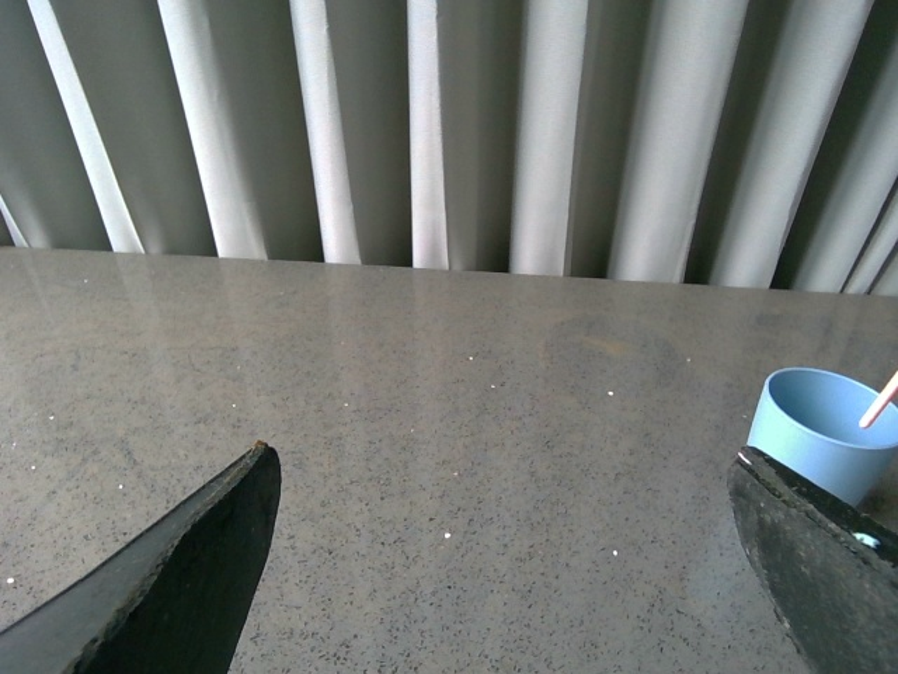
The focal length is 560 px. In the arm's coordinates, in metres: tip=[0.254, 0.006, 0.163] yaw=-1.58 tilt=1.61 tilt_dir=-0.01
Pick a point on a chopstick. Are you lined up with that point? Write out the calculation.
Chopstick: at (884, 399)
Where the gripper would land if it went straight down: below the picture
Error right in the picture ≈ 0.241 m
Error up in the picture ≈ 0.183 m
Picture right, in the arm's axes = (cos(yaw), sin(yaw)) = (cos(-1.58), sin(-1.58)) = (-0.009, -1.000)
Picture up, in the arm's axes = (-sin(yaw), cos(yaw)) = (1.000, -0.009)
Move = error right · picture right + error up · picture up = 0.241 · (-0.009, -1.000) + 0.183 · (1.000, -0.009) = (0.181, -0.243) m
Goal = tip + move = (0.254, 0.006) + (0.181, -0.243) = (0.435, -0.237) m
Distance to move = √(0.181² + (-0.243)²) = 0.303 m
Lined up (within 0.02 m)? 0.303 ≥ 0.02, so no
